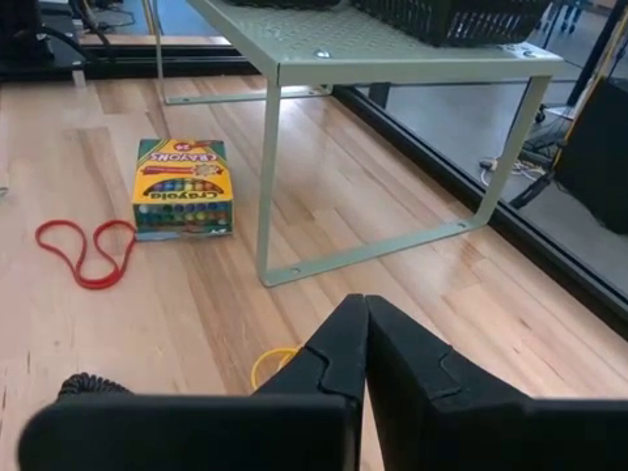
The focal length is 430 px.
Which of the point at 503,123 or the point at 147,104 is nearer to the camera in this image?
the point at 147,104

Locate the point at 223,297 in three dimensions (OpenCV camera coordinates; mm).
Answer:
(-60, 42, 287)

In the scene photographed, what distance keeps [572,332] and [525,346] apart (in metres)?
0.047

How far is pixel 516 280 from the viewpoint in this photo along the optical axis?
341mm

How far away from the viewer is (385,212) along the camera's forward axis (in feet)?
1.291

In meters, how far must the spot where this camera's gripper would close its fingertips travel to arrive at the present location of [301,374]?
0.047

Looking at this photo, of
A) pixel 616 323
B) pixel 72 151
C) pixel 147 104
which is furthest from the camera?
pixel 147 104

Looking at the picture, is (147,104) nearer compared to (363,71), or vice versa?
(363,71)

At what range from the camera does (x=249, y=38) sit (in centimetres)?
23.4

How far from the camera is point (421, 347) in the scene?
0.243 feet

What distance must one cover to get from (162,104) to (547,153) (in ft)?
8.313

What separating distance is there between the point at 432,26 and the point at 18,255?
0.313 m

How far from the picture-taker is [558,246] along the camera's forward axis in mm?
352

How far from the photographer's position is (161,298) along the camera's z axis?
27.9 cm

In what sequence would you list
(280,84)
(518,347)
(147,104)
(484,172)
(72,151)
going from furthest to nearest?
(484,172) → (147,104) → (72,151) → (518,347) → (280,84)

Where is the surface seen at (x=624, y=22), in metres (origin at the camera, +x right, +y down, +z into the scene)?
(1.317, -0.901, 1.741)

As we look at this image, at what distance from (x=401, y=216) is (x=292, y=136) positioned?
0.172m

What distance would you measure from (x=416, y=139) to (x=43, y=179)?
1.212 feet

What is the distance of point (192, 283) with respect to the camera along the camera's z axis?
29.4 centimetres

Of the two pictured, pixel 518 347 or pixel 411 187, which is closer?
pixel 518 347

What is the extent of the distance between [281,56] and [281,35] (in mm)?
40

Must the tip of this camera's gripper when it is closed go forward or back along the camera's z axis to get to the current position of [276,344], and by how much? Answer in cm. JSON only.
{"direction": "forward", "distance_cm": 15.4}

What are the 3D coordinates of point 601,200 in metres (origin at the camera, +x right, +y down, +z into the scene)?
(1.411, -0.171, 2.020)

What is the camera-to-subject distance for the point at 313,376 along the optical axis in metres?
0.064

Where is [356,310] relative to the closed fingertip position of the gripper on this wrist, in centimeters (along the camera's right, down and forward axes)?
(-0.6, -0.3, -1.5)

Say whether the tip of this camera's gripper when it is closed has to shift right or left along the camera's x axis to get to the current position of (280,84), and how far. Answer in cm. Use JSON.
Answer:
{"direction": "left", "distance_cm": 3.1}

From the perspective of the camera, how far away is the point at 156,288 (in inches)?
11.24
